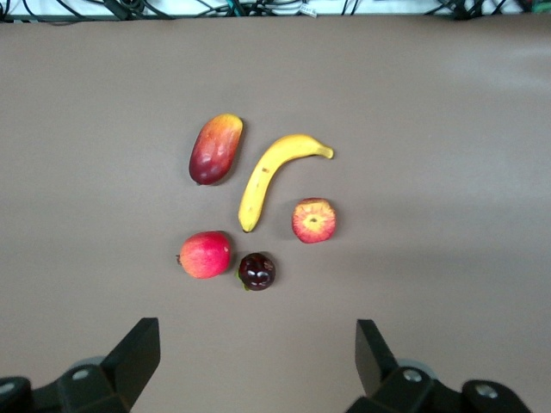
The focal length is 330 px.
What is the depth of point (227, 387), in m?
0.590
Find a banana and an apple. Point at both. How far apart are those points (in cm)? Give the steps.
Banana: pixel (291, 146), depth ~ 52.1 cm
Apple: pixel (314, 217), depth ~ 49.5 cm
Gap in the image plane ~ 11.5 cm
Depth gap = 52.1 - 49.5 = 2.6 cm
Total distance = sqrt(gap in the image plane**2 + depth gap**2) = sqrt(11.5**2 + 2.6**2) = 11.8 cm
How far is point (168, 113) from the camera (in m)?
0.571
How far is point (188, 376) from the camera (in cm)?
59.5
